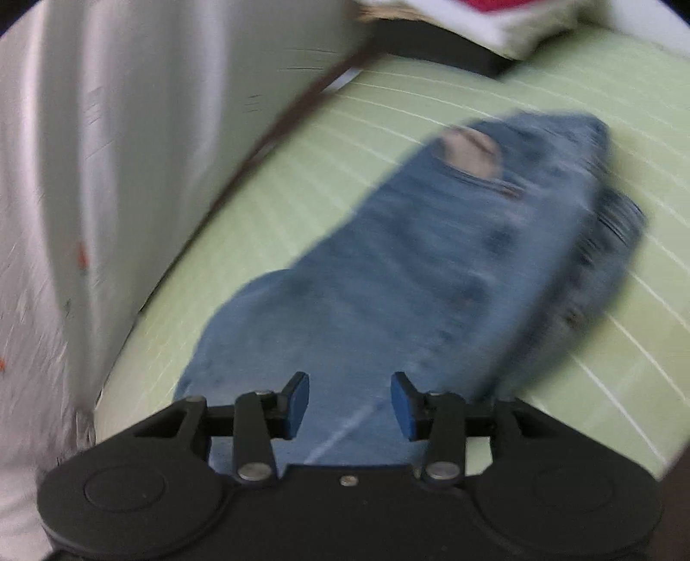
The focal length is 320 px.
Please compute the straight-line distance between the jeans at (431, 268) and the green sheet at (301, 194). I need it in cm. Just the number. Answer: 24
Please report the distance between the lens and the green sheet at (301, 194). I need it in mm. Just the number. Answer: 395
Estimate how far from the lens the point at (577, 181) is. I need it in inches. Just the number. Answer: 6
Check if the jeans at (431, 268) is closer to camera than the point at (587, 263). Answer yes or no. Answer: no
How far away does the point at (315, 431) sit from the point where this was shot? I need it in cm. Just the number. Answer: 22
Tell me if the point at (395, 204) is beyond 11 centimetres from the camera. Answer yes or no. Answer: yes
